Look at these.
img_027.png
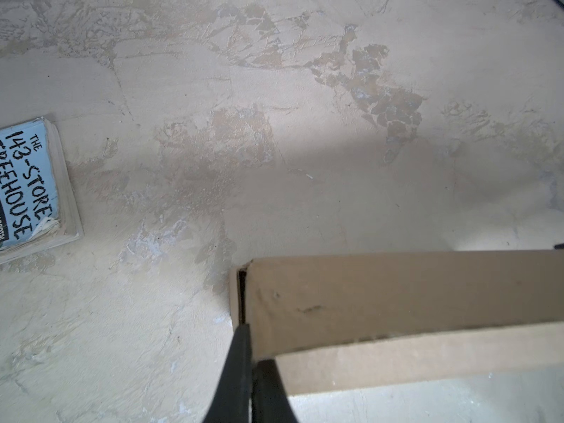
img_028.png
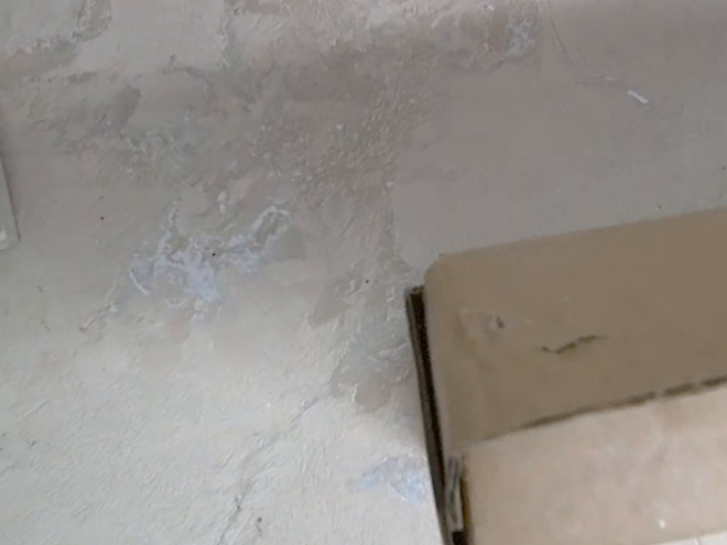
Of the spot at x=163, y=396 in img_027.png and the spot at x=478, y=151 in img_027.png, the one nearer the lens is the spot at x=163, y=396 in img_027.png.
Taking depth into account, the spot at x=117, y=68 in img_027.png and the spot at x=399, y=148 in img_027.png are 15.0 inches apart.
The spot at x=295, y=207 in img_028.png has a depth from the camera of 12.4 inches.
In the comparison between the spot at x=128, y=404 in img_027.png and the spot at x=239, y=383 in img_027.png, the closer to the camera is the spot at x=239, y=383 in img_027.png.
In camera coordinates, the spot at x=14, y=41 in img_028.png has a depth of 13.3 inches.
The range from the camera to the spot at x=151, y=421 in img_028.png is 12.1 inches.
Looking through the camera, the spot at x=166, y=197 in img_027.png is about 10.1 inches away.
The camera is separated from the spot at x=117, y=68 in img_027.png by 10.5 inches.
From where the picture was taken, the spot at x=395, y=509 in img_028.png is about 11.5 inches away.
